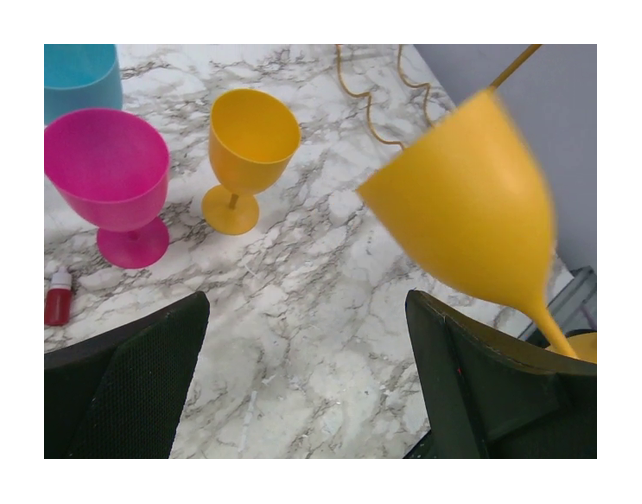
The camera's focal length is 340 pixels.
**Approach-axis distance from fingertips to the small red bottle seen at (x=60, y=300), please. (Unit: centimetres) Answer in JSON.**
{"value_cm": 9.9}

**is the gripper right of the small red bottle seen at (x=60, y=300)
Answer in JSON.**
{"value": true}

